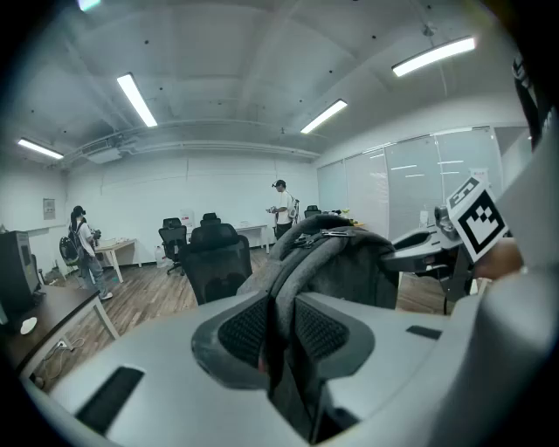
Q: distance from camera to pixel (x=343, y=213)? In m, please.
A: about 2.86 m
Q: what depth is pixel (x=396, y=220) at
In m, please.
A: about 2.19 m
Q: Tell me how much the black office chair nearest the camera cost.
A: Can't tell from the photo.
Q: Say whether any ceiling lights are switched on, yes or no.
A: Yes.
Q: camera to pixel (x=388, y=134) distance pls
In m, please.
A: about 1.95 m
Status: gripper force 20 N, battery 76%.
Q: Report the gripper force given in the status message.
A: 20 N
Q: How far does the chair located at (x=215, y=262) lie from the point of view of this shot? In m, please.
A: about 0.87 m
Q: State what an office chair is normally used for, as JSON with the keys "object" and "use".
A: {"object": "office chair", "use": "sitting on, usually at a desk"}
